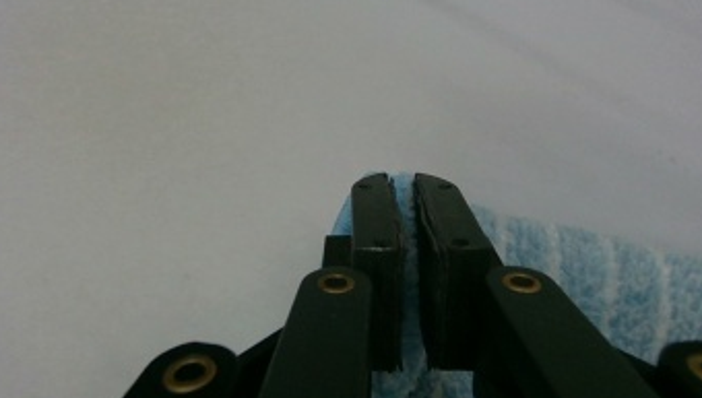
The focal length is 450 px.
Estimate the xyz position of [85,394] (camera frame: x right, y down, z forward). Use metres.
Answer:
(-0.076, 0.056, 0.131)

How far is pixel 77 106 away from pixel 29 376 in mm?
108

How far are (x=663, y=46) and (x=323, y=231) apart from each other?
17.2 centimetres

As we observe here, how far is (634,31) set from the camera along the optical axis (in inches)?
7.74

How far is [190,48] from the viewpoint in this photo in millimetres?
203

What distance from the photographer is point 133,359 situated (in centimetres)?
13.6

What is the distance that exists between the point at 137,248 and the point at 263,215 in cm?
4.3

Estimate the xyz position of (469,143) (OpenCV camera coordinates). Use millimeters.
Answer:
(45, -21, 169)

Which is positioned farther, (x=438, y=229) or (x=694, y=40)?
(x=694, y=40)

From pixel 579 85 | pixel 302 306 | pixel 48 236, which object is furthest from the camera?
pixel 579 85

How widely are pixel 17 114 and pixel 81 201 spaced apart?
0.059 m

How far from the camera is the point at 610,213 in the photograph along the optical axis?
0.499ft

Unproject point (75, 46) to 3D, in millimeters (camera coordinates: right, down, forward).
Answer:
(-128, -71, 208)

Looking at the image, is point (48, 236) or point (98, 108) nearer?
point (48, 236)

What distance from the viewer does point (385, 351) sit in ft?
0.262

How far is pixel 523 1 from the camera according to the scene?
0.691ft

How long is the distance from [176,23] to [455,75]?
134 millimetres

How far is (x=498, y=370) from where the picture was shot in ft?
0.228

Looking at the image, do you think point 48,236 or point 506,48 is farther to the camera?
point 506,48

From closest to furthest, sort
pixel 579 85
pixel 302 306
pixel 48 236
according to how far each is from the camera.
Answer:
1. pixel 302 306
2. pixel 48 236
3. pixel 579 85

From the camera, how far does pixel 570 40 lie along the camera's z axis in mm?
196

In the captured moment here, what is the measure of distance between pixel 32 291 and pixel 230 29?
134 mm

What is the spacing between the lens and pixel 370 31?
8.02 inches
